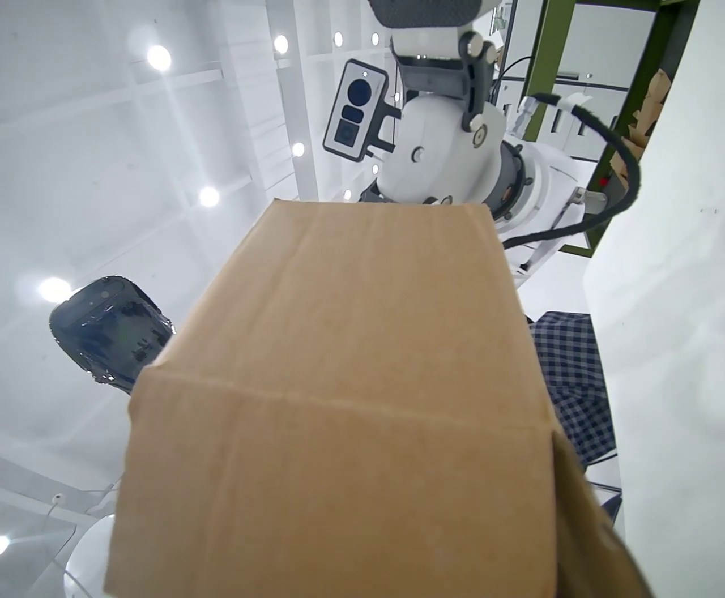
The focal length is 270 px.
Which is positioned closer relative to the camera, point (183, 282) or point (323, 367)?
point (323, 367)

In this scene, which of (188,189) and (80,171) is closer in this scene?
(80,171)

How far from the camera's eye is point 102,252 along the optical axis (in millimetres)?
3008

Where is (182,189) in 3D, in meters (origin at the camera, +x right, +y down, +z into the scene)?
(-2.322, -1.308, 3.586)

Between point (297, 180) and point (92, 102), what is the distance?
285.2 centimetres

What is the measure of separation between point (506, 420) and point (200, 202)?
452.9cm

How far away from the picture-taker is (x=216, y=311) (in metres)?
0.07

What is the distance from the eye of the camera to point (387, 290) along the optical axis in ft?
0.24

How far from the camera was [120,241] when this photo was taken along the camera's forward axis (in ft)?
10.33

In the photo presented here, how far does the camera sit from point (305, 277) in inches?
3.10

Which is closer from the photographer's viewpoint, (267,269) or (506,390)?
(506,390)

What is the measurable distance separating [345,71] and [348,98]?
0.058 ft

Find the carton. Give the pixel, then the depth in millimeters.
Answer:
(351, 396), 57 millimeters

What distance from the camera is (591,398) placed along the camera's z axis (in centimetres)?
50.7

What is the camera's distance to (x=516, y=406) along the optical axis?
5.5 centimetres

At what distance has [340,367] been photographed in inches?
2.39

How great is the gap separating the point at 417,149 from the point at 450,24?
0.177ft

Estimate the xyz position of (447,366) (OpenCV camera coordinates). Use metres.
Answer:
(0.022, 0.019, 0.061)
